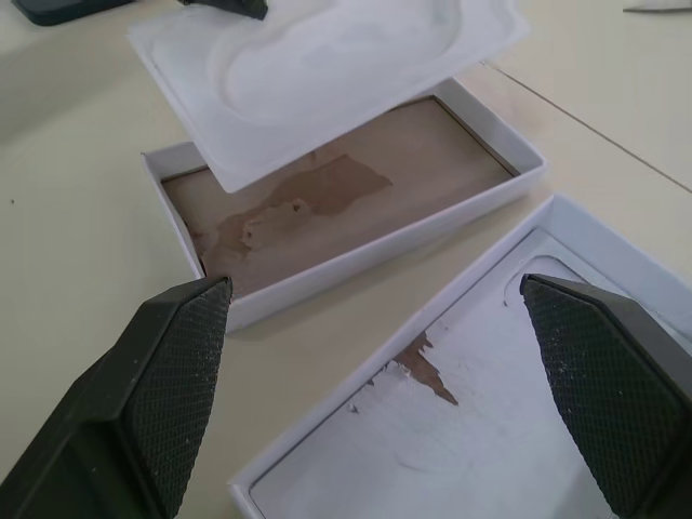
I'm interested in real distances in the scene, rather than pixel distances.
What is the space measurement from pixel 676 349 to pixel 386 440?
0.405ft

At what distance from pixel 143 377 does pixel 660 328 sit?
0.264ft

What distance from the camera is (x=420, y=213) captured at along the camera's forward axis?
0.236 metres

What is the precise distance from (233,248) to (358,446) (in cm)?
11.1

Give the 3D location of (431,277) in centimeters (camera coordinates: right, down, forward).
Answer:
(4.6, 0.9, 21.2)

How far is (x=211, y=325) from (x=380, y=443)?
107mm

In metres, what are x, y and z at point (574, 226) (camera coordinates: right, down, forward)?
(0.120, -0.017, 0.217)

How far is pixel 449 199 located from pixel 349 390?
126 millimetres

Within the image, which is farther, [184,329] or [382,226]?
[382,226]

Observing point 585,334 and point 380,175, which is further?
point 380,175

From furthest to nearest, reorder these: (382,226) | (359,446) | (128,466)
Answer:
(382,226) > (359,446) > (128,466)

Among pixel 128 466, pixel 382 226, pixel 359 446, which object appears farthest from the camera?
pixel 382 226

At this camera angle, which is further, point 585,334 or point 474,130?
point 474,130

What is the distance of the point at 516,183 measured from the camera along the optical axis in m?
0.229

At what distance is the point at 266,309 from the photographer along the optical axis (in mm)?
191

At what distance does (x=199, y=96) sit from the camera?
0.599ft

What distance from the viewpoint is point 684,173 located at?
263 millimetres

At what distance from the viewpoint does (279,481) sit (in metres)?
0.157

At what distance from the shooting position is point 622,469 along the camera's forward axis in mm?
67

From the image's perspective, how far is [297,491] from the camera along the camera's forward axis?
15.6cm

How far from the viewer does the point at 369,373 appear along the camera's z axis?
17.7 cm

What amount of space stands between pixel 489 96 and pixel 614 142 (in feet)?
0.284

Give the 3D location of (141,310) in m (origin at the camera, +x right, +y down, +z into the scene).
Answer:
(-0.038, 0.010, 0.080)
